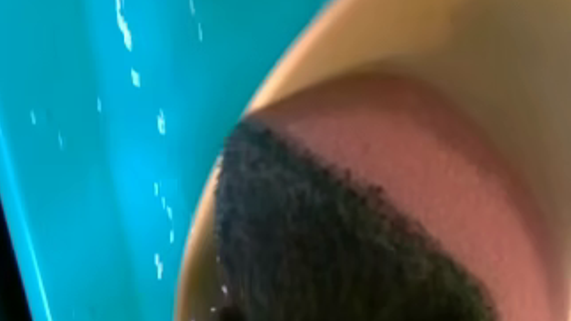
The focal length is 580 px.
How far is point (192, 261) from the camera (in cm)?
8.9
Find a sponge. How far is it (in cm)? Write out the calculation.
Location: (389, 259)
Endpoints: (239, 308), (534, 206)
Apparent size = sqrt((534 - 239)^2 + (308 - 206)^2) = 312 px
Physical size: about 4.7 cm
Depth = focal length * physical size / apparent size = 580 * 4.7 / 312 = 8.7 cm
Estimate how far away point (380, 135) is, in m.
0.083
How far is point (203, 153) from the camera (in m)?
0.100
